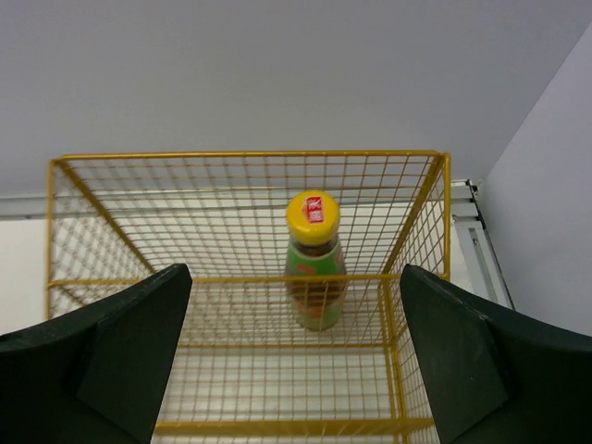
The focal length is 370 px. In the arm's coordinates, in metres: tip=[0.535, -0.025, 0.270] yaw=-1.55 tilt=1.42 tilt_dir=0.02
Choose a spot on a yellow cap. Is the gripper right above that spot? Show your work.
Yellow cap: pixel (312, 218)
Spot straight below the gripper: (299, 379)
Gap right in the picture ≈ 0.010 m
Gap up in the picture ≈ 0.054 m
Picture right, in the arm's axes = (cos(yaw), sin(yaw)) = (cos(-1.55), sin(-1.55)) = (0.021, -1.000)
Picture up, in the arm's axes = (-sin(yaw), cos(yaw)) = (1.000, 0.021)
Move = gap right * picture right + gap up * picture up = 0.010 * (0.021, -1.000) + 0.054 * (1.000, 0.021) = (0.054, -0.009) m
Goal = tip + move = (0.535, -0.025) + (0.054, -0.009) = (0.589, -0.034) m
Length of the move = sqrt(0.054^2 + (-0.009)^2) = 0.055 m
Lined up (within 0.02 m)? 0.055 >= 0.02, so no
